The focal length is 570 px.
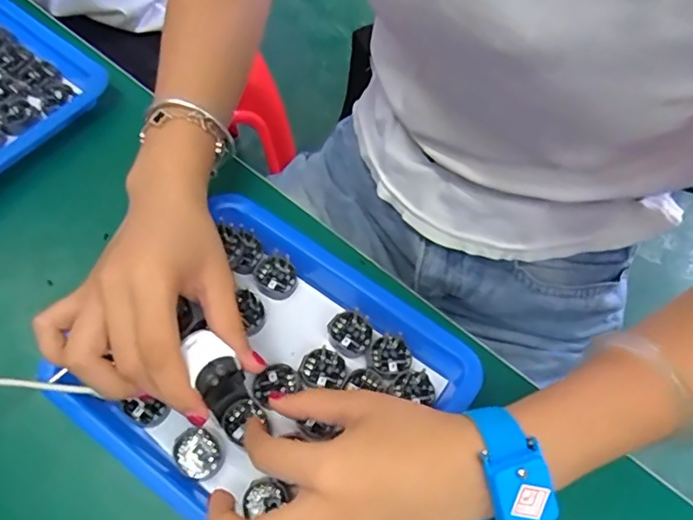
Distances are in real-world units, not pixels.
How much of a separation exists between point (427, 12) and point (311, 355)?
203 mm

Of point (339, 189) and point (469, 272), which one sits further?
point (339, 189)

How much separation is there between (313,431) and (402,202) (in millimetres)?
199

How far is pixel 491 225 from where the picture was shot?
1.395 ft

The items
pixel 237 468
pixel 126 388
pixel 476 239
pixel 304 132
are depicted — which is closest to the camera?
pixel 126 388

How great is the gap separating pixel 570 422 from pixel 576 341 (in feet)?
0.73

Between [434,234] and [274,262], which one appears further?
[434,234]

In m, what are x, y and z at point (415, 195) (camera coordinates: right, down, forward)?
(0.054, -0.050, 0.445)

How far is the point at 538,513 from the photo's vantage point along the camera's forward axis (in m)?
0.25

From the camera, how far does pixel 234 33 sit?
397 mm

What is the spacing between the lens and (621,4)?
22.0cm

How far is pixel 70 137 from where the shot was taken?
17.35 inches

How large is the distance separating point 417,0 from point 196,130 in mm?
150

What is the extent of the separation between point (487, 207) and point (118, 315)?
26.5cm

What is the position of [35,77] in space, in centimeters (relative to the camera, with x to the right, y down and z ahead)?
(-24.4, -14.3, 45.0)

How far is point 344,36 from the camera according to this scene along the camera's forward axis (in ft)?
4.69

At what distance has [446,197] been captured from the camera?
43.2 cm

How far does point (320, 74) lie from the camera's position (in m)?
1.43

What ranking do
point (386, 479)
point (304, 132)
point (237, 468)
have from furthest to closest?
point (304, 132)
point (237, 468)
point (386, 479)

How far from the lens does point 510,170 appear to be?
1.231ft

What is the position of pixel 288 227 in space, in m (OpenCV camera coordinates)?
(-0.041, -0.023, 0.401)

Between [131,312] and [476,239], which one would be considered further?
[476,239]
